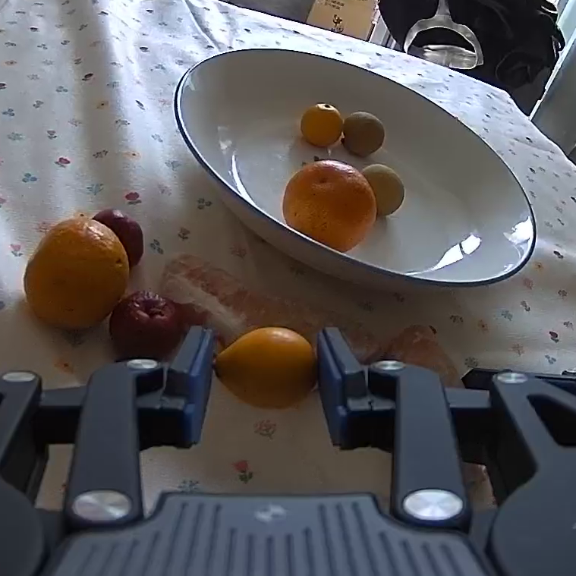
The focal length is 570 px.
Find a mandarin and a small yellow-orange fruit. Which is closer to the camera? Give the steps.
Mandarin: at (329, 204), depth: about 24.6 cm
Small yellow-orange fruit: at (265, 379), depth: about 13.0 cm
Compare the depths: 13.0 < 24.6
Closer: small yellow-orange fruit
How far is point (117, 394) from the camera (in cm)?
8.8
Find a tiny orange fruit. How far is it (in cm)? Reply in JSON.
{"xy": [321, 124], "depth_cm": 33.4}
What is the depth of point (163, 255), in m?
0.240
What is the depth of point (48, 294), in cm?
17.7
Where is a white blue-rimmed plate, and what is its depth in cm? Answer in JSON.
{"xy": [197, 149], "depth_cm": 25.7}
